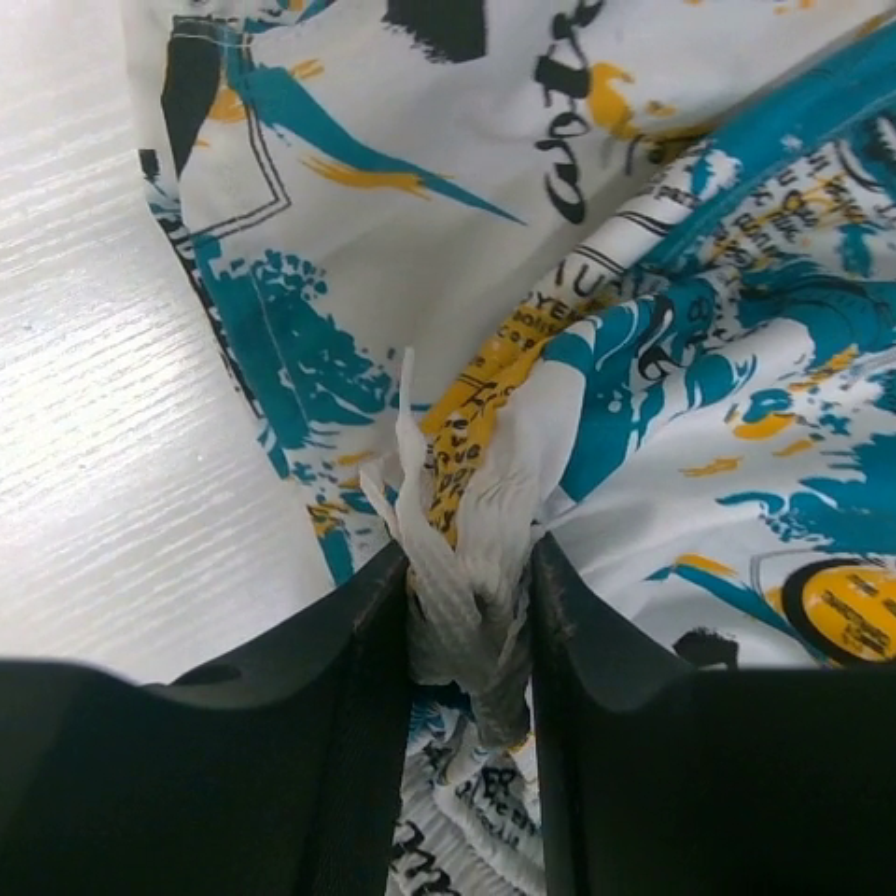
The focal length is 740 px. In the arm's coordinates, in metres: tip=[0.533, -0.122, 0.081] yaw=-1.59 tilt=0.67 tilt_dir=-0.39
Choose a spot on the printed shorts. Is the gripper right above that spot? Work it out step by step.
Printed shorts: at (803, 355)
Where the gripper would land: (474, 536)
Error right in the picture: about 0.081 m
Error up in the picture: about 0.034 m
Picture right, in the arm's axes = (cos(yaw), sin(yaw)) = (cos(-1.59), sin(-1.59)) = (-0.019, -1.000)
Picture up, in the arm's axes = (-sin(yaw), cos(yaw)) = (1.000, -0.019)
Move = error right * picture right + error up * picture up = 0.081 * (-0.019, -1.000) + 0.034 * (1.000, -0.019) = (0.032, -0.082) m
Goal = tip + move = (0.533, -0.122) + (0.032, -0.082) = (0.565, -0.204) m
Distance to move = sqrt(0.032^2 + (-0.082)^2) = 0.088 m
Lined up (within 0.02 m)? 0.088 >= 0.02, so no
